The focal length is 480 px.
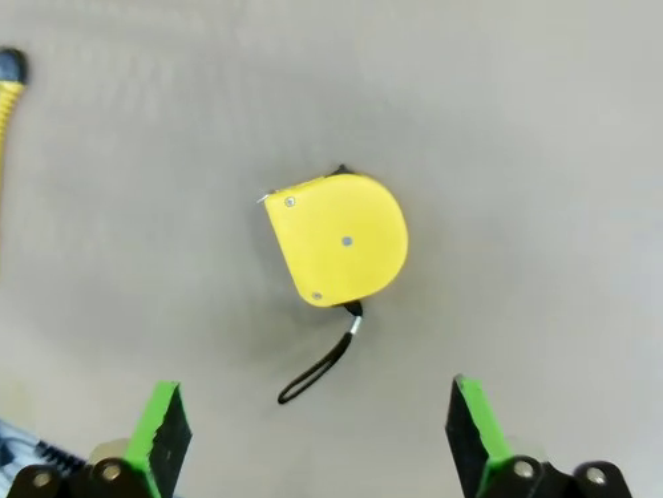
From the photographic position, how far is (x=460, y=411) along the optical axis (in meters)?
0.124

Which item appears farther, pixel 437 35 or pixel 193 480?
pixel 193 480

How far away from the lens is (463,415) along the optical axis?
0.400 feet

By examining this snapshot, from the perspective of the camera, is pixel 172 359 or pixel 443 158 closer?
pixel 443 158

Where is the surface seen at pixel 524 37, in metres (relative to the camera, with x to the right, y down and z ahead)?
(0.097, -0.105, 0.212)

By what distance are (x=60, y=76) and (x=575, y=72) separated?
0.271 metres

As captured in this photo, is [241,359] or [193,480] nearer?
[241,359]

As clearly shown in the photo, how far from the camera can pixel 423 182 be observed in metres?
0.230

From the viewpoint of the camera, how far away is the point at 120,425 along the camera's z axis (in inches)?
10.54

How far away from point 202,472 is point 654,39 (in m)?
0.371

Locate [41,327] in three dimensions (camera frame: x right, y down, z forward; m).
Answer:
(-0.175, 0.048, 0.254)

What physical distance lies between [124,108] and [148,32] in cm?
4.1

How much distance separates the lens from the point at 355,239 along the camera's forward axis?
215mm

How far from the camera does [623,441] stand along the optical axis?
0.876 feet

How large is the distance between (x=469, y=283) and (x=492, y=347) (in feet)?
0.131

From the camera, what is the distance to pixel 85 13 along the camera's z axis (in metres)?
0.212

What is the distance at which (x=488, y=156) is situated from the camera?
226mm
